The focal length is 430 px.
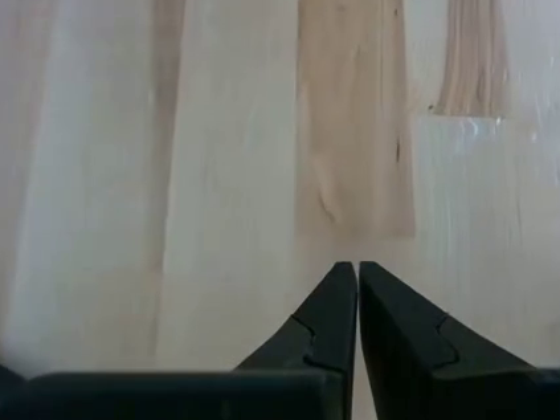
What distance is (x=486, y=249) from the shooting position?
0.492 ft

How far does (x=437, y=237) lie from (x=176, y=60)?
0.116 metres

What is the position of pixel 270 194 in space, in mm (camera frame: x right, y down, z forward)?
(-3, -6, 153)

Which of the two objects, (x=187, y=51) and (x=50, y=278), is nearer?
(x=50, y=278)

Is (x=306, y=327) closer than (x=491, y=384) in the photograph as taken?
No

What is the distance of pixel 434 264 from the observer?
0.487 feet

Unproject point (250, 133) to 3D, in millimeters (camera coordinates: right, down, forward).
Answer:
(-10, -28, 158)

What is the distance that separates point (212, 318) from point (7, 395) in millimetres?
60

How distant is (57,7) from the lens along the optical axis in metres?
0.168

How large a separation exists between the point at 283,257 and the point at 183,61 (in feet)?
0.269

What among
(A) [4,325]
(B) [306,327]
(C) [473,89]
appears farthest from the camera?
(C) [473,89]

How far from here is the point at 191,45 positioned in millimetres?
166

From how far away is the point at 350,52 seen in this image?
16.7 cm

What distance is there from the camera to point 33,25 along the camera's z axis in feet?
0.543

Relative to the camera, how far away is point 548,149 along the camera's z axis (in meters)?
0.160

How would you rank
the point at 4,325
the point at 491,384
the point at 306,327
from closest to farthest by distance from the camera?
1. the point at 491,384
2. the point at 306,327
3. the point at 4,325

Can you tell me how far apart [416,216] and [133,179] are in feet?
0.328

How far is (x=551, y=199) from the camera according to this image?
0.509 ft

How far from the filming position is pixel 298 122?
16.0 cm

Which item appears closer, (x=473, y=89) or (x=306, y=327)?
(x=306, y=327)

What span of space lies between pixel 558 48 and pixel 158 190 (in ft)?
0.562

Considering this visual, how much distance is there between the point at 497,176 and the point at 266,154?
8.7 centimetres

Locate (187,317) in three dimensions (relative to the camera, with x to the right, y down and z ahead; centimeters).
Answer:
(-3.0, 3.5, 14.3)
